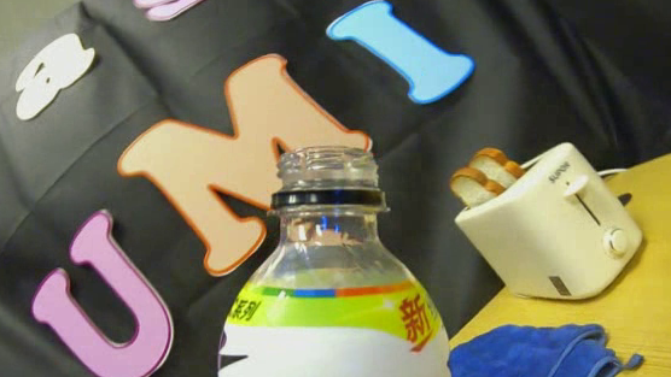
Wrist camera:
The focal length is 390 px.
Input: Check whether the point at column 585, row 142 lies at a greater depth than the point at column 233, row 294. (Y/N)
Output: Y
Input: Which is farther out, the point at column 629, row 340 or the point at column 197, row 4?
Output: I think the point at column 197, row 4.
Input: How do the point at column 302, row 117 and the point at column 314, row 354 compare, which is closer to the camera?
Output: Going with the point at column 314, row 354.
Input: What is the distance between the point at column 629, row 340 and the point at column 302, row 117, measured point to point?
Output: Around 0.650m.
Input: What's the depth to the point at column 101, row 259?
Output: The depth is 0.639m.
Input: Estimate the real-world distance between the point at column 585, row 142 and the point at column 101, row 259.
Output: About 1.057m, straight-line.
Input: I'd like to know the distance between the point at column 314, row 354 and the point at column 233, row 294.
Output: 0.615m or so.
